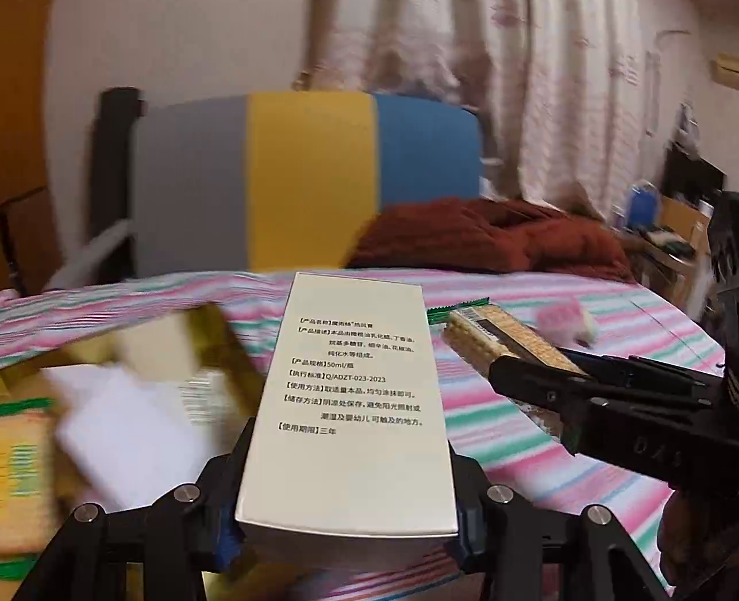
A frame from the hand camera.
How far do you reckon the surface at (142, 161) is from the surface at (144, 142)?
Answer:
6.5cm
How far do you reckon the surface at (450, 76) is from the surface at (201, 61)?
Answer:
86.8cm
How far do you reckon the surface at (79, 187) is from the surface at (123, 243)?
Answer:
48.7cm
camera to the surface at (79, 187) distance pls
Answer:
99.3cm
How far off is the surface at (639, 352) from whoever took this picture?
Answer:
41.0cm
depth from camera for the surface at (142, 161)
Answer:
84.2cm
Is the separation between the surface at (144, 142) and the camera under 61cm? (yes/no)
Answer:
no
